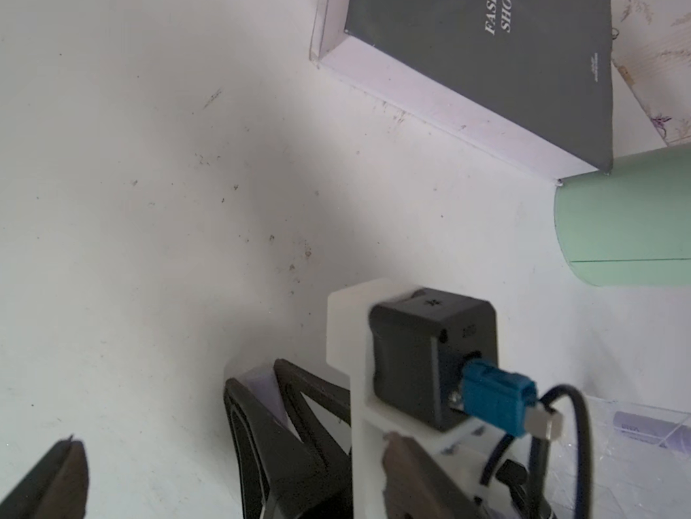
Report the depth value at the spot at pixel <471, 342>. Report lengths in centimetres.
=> 15.1 centimetres
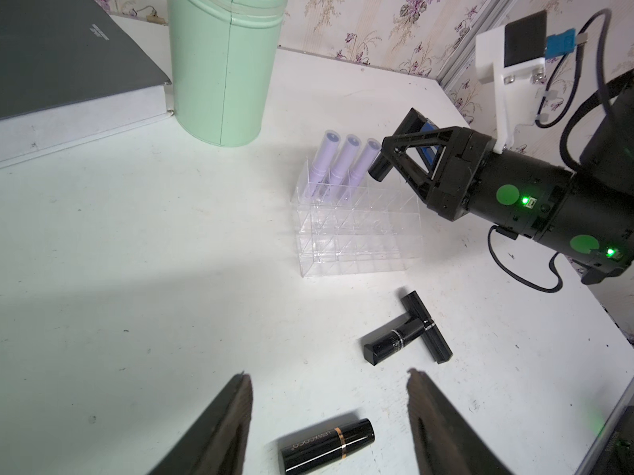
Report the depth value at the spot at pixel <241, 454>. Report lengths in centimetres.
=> 8.6 centimetres
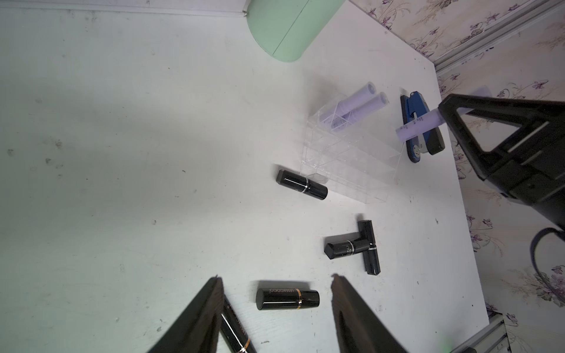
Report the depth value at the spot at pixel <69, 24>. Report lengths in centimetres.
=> 18.9 centimetres
